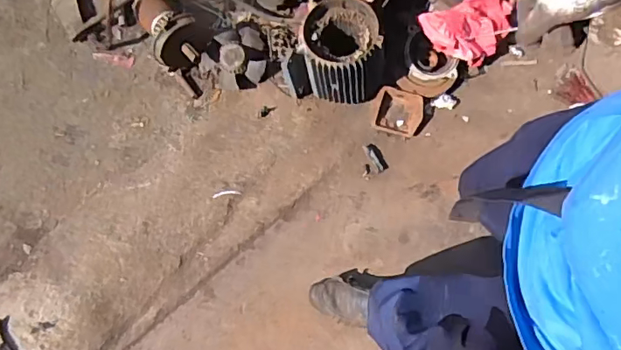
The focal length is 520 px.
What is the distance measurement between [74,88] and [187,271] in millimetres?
638

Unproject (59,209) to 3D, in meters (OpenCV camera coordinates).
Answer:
(-0.668, 0.092, 1.372)

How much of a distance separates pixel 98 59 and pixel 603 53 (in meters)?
1.46

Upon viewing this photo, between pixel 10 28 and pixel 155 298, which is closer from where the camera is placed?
pixel 155 298

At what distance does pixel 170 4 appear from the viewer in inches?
59.00

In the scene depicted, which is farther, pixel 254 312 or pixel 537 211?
pixel 254 312

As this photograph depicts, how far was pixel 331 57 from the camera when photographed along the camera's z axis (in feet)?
4.11

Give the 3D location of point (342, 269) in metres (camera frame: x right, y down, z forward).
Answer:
(0.081, 0.238, 1.309)

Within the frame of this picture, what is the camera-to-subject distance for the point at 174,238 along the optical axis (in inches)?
52.78

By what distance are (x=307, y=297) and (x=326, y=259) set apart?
105mm

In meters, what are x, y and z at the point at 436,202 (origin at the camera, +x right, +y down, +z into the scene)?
(0.331, 0.072, 1.352)

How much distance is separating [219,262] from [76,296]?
1.215 ft

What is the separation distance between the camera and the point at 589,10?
55.5 cm

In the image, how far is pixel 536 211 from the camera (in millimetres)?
450

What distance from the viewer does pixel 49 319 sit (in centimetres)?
128.5

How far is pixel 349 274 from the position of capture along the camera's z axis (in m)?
1.29

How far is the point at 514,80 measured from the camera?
1431 mm

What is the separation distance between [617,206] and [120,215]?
1.25 metres

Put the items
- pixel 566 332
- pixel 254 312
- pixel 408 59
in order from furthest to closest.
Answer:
pixel 408 59, pixel 254 312, pixel 566 332

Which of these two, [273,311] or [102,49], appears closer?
[273,311]

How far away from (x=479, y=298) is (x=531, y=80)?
92.3cm

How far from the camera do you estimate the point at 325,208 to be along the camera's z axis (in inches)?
52.81

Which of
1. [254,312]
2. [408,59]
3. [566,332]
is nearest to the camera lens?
[566,332]
